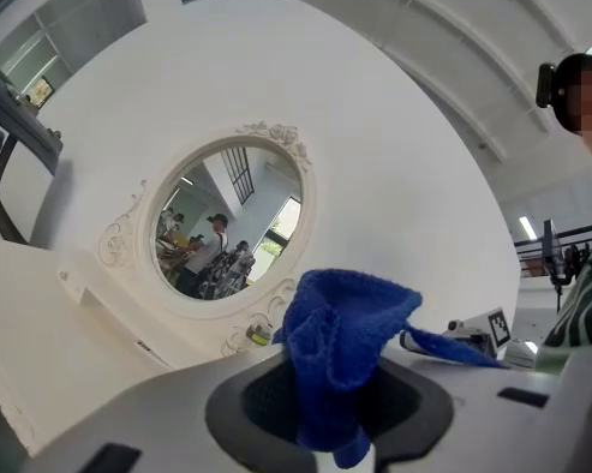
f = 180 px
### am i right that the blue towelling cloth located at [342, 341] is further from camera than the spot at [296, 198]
no

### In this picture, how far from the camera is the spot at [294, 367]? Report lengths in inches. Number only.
3.0

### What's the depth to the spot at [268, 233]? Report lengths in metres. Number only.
0.568

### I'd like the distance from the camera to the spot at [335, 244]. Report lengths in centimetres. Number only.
59.1

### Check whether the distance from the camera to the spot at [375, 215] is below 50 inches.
yes

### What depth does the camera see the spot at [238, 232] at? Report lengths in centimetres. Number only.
56.9

